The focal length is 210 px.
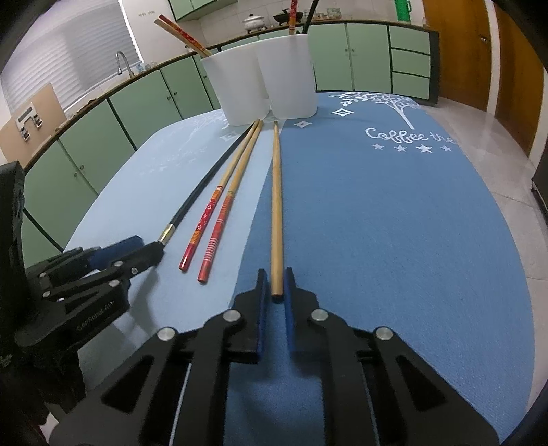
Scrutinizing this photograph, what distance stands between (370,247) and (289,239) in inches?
2.15

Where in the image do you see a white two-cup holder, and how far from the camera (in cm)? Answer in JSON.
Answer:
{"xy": [267, 85], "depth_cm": 24.0}

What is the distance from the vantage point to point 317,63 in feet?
4.872

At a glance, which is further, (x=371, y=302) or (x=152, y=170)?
(x=152, y=170)

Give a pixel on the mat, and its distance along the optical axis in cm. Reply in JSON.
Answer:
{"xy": [393, 223], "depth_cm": 13.0}

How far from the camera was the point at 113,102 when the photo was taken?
35.63 inches

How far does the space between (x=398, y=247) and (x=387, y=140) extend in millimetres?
138

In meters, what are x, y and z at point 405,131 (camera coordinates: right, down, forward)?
(0.159, -0.113, 0.200)

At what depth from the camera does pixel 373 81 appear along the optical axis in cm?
141.0

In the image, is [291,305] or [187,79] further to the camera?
[187,79]

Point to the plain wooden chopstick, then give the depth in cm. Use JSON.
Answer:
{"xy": [275, 205], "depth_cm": 16.1}

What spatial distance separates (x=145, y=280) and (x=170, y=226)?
0.180 feet

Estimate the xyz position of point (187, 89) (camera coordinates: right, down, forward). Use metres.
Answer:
(-0.751, -1.164, 1.429)

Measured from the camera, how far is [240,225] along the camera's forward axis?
0.162m

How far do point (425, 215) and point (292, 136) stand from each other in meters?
0.172

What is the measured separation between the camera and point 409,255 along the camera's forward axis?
112 millimetres

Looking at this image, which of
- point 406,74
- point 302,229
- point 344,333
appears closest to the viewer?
point 344,333

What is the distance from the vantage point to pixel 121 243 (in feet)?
0.491

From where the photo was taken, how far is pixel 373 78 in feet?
4.558

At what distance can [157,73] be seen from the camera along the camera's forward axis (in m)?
1.101
